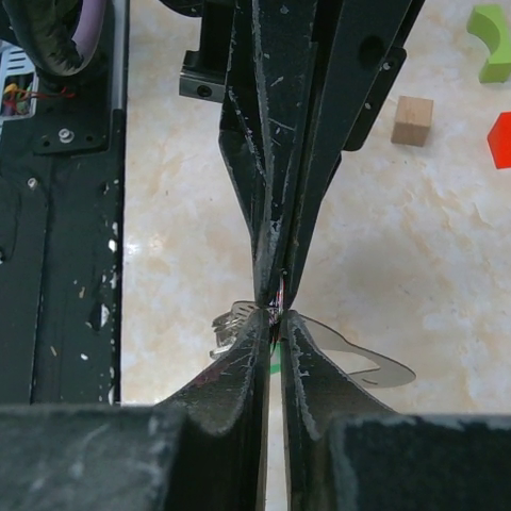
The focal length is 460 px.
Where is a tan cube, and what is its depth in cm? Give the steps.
Position in the image: (413, 106)
Edge pixels: (409, 143), (417, 98)
Span in pixels = √((417 - 409)² + (143 - 98)²) = 46 px
Actual span ≈ 3.9 cm
Depth = focal length · actual span / span in pixels = 460 · 3.9 / 46 = 39.0 cm
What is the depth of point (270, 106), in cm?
13.1
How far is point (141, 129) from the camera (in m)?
0.44
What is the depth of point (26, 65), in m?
0.47
